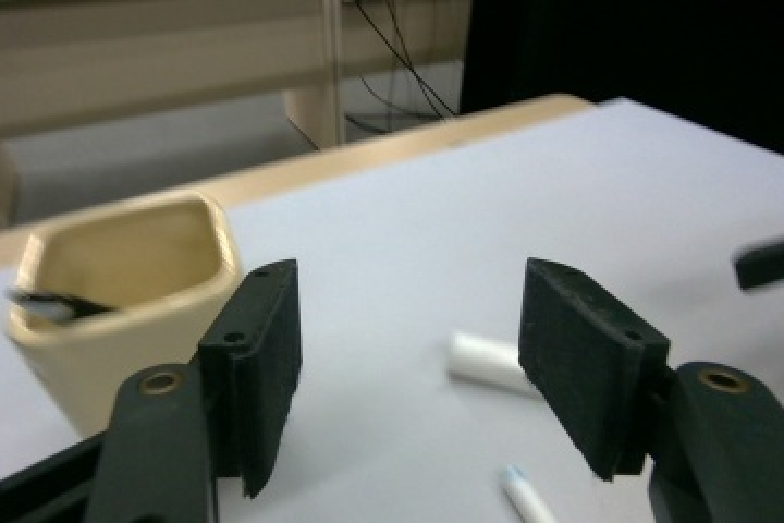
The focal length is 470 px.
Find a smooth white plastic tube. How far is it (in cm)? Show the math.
Position in the image: (482, 356)
Edge pixels: (491, 385), (502, 343)
Span in pixels = √((502 − 491)² + (385 − 343)²) = 43 px
Actual span ≈ 2.5 cm
Depth = focal length × actual span ÷ span in pixels = 470 × 2.5 ÷ 43 = 27.3 cm
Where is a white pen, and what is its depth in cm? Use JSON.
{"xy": [532, 500], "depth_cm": 21.4}
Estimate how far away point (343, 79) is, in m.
1.728
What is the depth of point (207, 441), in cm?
5.7
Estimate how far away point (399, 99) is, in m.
2.020
